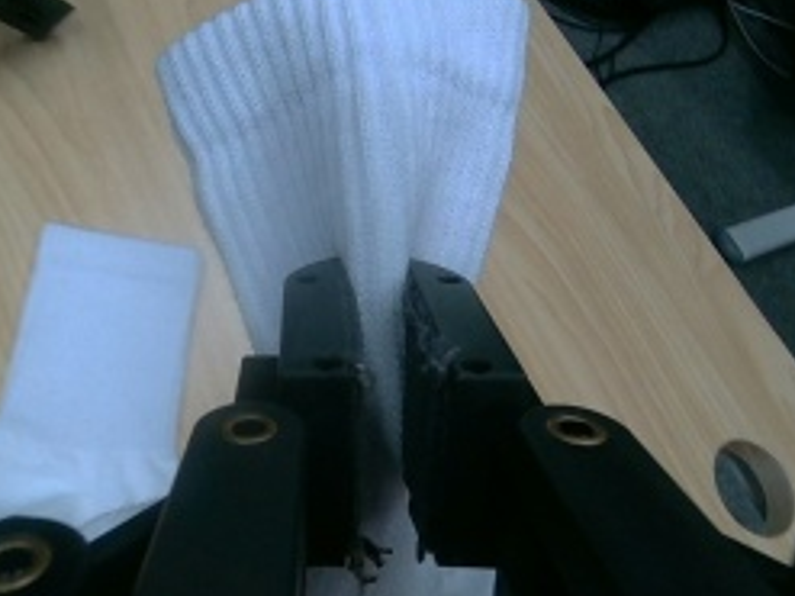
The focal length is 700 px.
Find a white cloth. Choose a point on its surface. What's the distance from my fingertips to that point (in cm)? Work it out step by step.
Where the fingertips would meet: pixel (356, 330), depth: about 11.2 cm
White cloth: pixel (72, 459), depth: about 27.8 cm
Ahead = object depth - fingertip depth = 27.8 - 11.2 = 16.6 cm
Right of the fingertips: about -10.0 cm
Down from the fingertips: about 6.1 cm
Total distance = sqrt(ahead^2 + right^2 + down^2) = sqrt(16.6^2 + (-10.0)^2 + 6.1^2) = 20.3 cm
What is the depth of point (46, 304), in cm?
30.0
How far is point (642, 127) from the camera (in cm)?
134.8
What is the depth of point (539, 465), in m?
0.066
